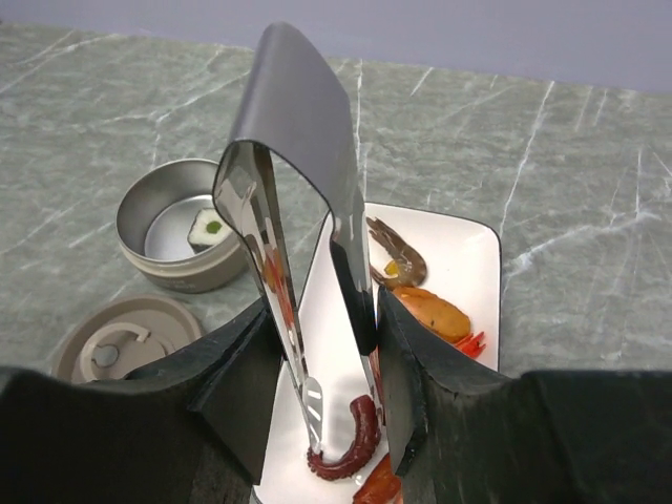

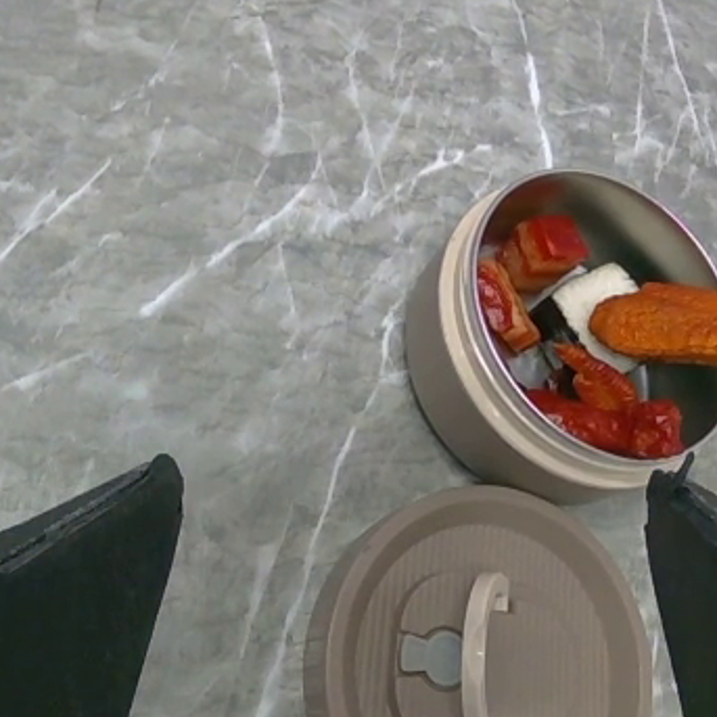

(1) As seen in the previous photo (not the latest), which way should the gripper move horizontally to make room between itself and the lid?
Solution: right
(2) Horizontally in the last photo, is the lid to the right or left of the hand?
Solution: right
